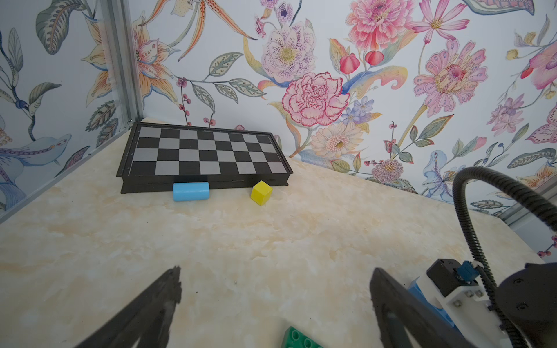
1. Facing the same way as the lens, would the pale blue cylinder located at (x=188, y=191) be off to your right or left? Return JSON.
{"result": "left"}
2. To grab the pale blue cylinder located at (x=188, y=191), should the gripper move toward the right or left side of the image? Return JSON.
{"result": "left"}
